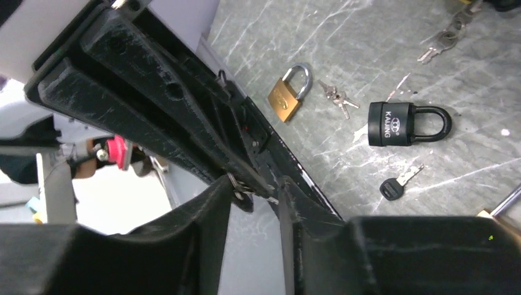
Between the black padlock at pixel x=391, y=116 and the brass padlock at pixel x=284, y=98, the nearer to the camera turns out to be the black padlock.
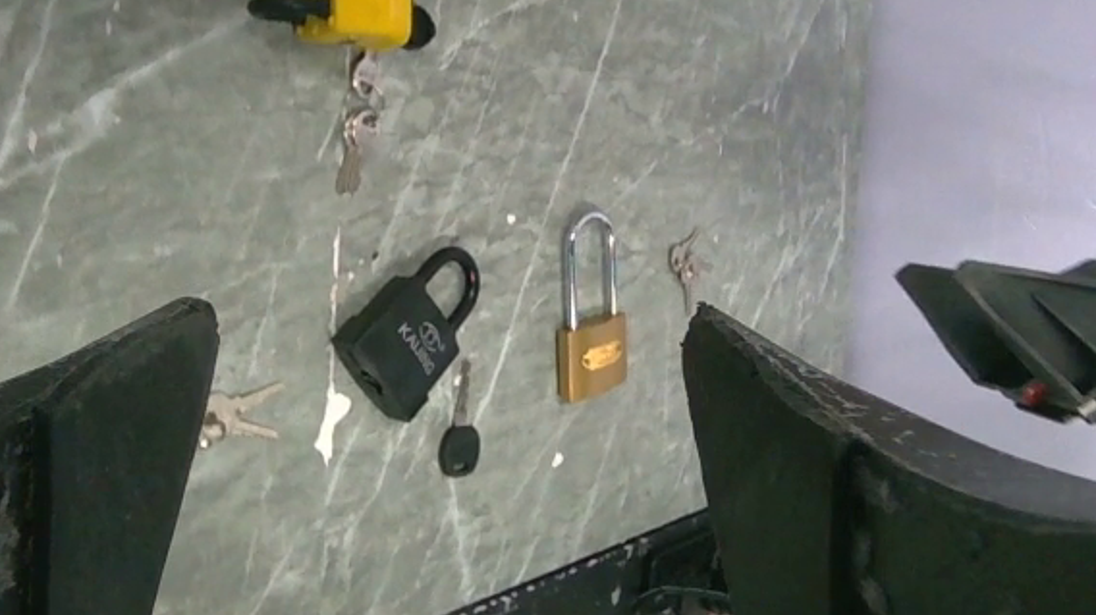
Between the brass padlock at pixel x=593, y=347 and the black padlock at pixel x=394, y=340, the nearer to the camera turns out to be the black padlock.
